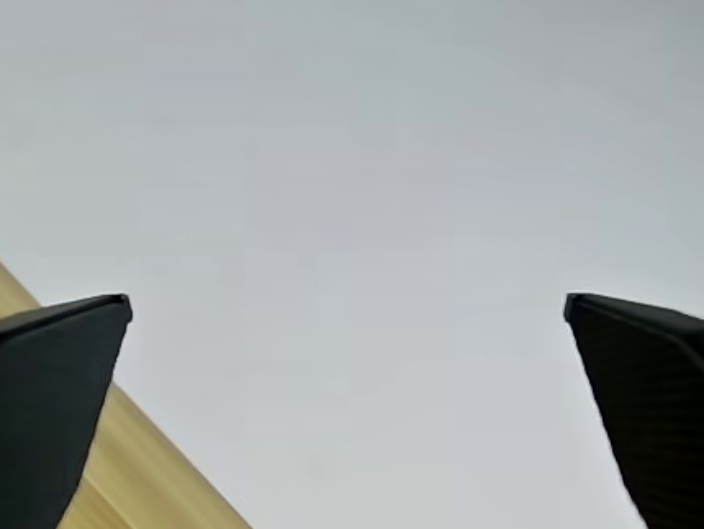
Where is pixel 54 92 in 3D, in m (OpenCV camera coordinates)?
(-0.477, -0.276, 0.796)

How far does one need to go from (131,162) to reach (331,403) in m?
0.480

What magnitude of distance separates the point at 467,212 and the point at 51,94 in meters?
0.686

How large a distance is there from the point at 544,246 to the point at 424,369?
255 mm

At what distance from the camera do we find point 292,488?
68.1cm

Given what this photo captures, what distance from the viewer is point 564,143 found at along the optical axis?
769 mm

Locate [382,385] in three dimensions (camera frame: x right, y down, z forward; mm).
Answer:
(43, 172, 705)

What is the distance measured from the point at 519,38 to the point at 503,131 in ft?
0.537

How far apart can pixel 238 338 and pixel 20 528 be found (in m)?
0.672

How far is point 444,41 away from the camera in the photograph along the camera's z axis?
79.9 cm

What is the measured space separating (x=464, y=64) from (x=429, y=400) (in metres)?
0.523

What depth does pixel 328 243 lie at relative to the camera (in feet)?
2.444

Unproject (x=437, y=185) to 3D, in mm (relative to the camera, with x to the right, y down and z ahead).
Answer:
(131, -120, 757)

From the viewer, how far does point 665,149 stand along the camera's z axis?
0.767 metres

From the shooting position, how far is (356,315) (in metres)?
0.725

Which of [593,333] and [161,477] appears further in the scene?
[161,477]

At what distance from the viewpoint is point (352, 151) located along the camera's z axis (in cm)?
76.7

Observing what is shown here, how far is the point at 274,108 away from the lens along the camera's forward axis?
781 millimetres

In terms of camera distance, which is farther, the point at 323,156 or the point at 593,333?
the point at 323,156

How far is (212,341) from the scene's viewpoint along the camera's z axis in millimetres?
725

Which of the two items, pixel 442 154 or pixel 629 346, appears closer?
pixel 629 346
